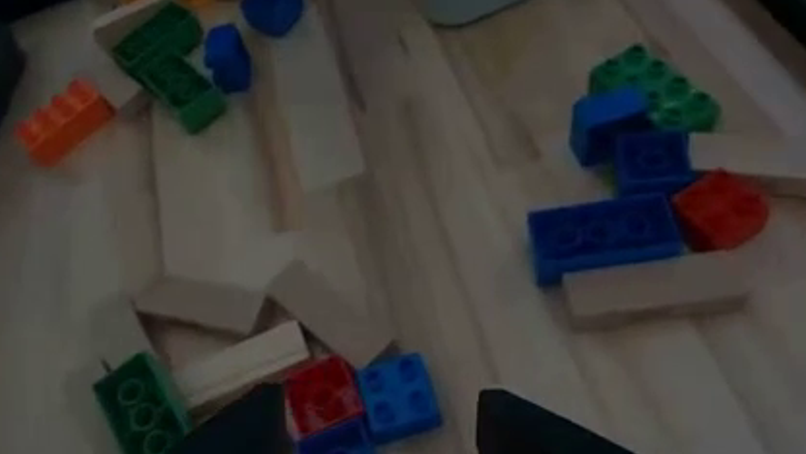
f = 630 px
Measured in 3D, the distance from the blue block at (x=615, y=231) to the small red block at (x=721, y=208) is 4.9 cm.
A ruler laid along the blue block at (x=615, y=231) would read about 6.7 cm.
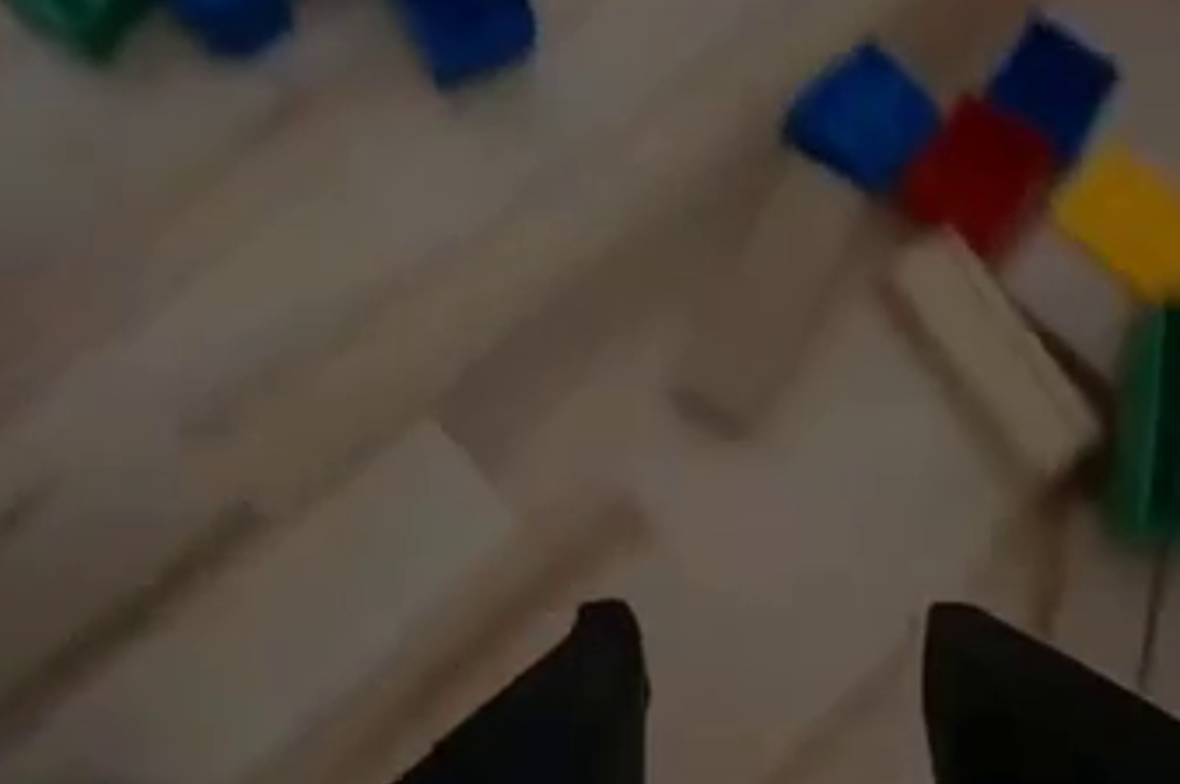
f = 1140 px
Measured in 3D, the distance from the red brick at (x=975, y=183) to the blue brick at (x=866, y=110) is 3.7 cm.
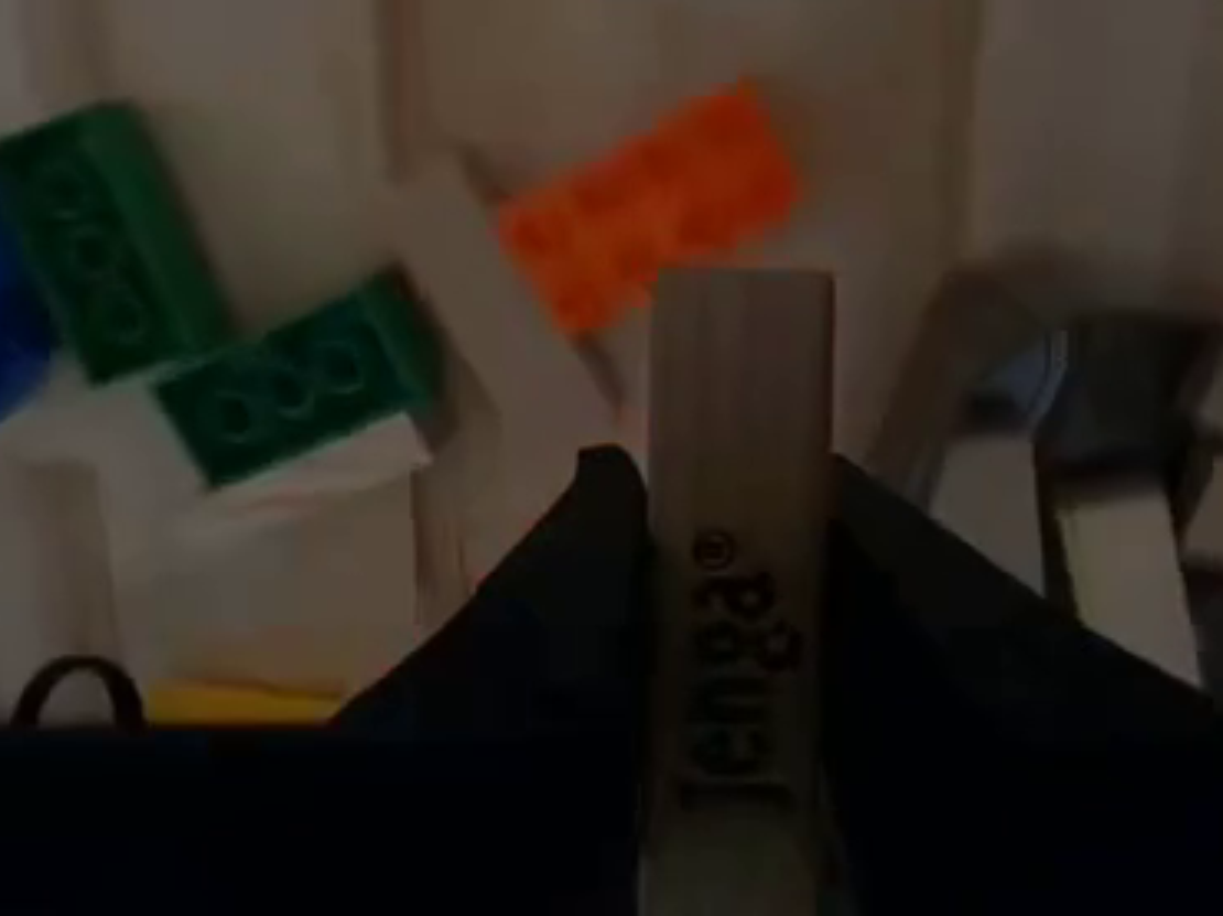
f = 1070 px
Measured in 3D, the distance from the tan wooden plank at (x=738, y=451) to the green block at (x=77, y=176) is 21.6 cm.
